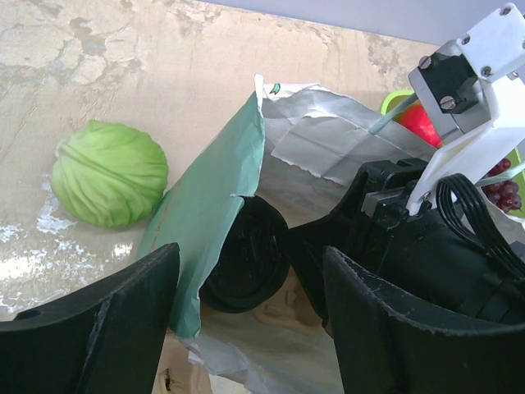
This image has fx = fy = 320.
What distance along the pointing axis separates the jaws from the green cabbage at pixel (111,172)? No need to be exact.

5in.

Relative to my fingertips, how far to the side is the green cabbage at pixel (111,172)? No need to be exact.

Left 5in.

